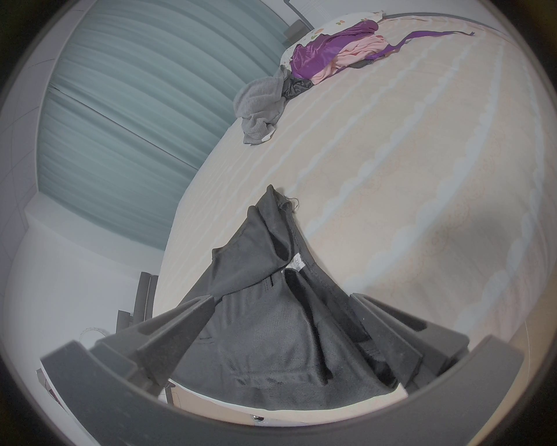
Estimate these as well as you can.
Prompt: what depth is pixel <397, 164> at
Roughly is fine. Tell me briefly.
Response: Measured from the camera, pixel <397, 164> is 0.12 m away.

Prompt: Looking at this photo, is pixel <302, 240> or pixel <313, 318> farther from where the picture was taken? Tell me briefly.
Response: For pixel <302, 240> versus pixel <313, 318>, the deeper object is pixel <302, 240>.

Prompt: I'm trying to figure out if pixel <197, 233> or pixel <242, 298> is closer to the camera. Which? Tell me briefly.
Response: Of the two, pixel <197, 233> and pixel <242, 298>, the one nearest the camera is pixel <242, 298>.

Prompt: Give an estimate of the distance between pixel <313, 318> and pixel <284, 179>. Roughly is fine. Tell me briefly.
Response: The Euclidean distance from pixel <313, 318> to pixel <284, 179> measures 0.20 m.

Prompt: Quick one: pixel <284, 179> nearer the lens than pixel <223, 172>? (yes/no)
Response: Yes

